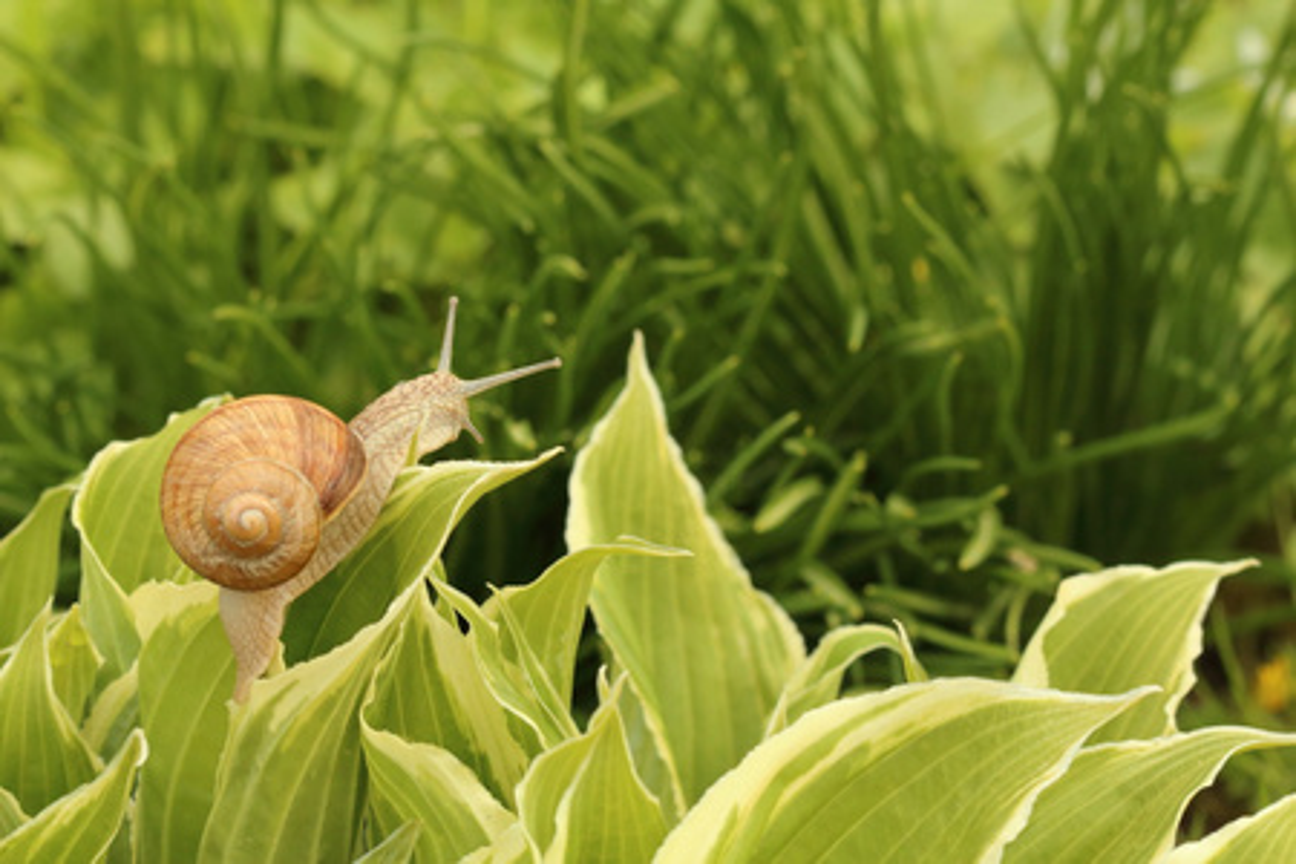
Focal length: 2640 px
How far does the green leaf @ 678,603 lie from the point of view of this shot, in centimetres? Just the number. 56.3
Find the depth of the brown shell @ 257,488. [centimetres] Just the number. 45.3
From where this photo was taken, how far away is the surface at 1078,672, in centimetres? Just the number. 55.1
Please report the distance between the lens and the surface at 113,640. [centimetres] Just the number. 52.7
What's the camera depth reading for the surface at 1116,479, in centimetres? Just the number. 75.1
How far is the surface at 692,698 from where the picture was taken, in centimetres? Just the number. 56.2
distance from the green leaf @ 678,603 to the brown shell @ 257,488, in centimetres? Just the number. 13.5
